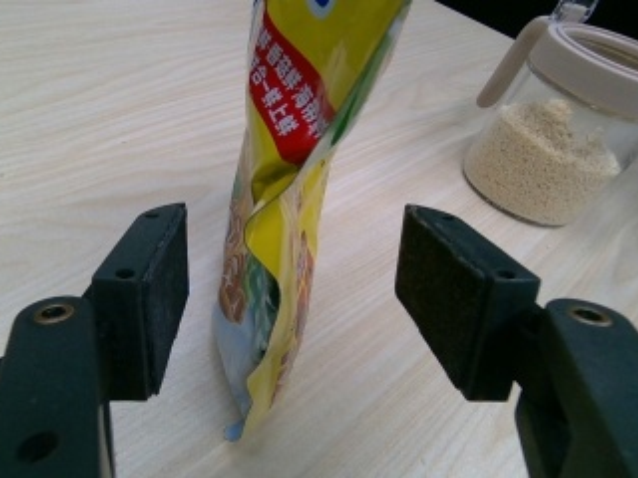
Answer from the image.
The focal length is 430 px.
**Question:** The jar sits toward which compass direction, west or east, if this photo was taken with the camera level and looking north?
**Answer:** East.

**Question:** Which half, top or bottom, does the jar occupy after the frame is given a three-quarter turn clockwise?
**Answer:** Top.

